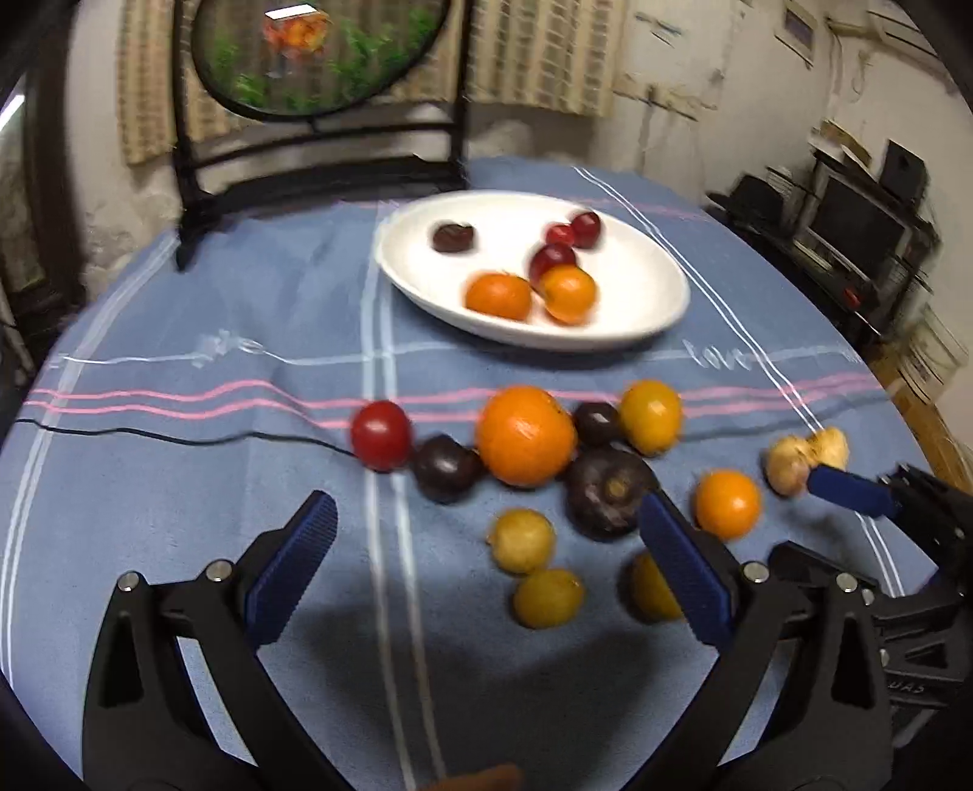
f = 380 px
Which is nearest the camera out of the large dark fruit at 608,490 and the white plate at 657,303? the large dark fruit
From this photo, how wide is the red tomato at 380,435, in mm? 30 mm
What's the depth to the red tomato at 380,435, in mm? 161 mm
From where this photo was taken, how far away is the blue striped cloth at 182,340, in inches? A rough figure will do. 9 in
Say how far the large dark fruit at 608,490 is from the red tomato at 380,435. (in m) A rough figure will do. 0.10 m
